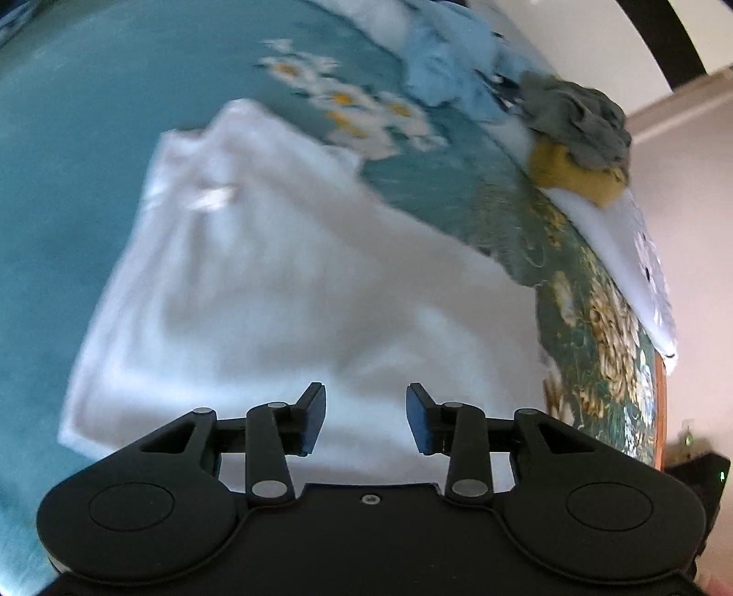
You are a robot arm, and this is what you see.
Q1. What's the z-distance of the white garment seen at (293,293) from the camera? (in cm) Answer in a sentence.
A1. The camera is 21 cm from the white garment seen at (293,293).

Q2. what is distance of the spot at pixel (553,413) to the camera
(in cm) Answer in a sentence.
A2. The camera is 35 cm from the spot at pixel (553,413).

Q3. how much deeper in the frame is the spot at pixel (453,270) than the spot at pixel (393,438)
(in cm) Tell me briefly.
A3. Roughly 8 cm farther from the camera.

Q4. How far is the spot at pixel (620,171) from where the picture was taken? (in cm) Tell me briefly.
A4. Around 54 cm.

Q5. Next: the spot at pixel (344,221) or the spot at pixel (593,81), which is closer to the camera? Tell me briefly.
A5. The spot at pixel (344,221), it seems.

